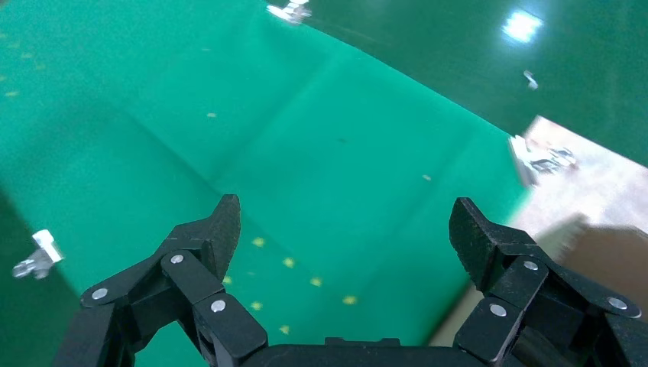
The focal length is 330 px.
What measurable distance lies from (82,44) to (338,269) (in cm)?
75.3

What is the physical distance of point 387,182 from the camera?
495 mm

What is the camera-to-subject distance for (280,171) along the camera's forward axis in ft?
1.77

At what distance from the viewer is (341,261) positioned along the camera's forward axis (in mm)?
478

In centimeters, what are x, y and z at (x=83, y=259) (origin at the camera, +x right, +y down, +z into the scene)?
(-42.7, 12.7, 58.1)

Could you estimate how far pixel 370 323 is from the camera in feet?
1.46

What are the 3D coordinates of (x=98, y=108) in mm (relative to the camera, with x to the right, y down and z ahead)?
(-464, -161, 673)

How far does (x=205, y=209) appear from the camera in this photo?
1.817ft

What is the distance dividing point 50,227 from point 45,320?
16.6 cm

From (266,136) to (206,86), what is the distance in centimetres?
17.3

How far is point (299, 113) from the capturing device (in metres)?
0.56

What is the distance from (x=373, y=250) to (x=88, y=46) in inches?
29.92

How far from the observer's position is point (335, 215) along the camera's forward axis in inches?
19.59

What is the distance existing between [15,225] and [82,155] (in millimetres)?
183

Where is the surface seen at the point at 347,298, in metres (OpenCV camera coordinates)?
(0.029, 0.154, 0.461)

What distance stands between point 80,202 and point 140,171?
0.436 ft

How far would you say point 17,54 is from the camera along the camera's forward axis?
0.77 meters

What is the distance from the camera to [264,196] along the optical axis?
0.53 meters

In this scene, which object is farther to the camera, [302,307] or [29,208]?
[29,208]
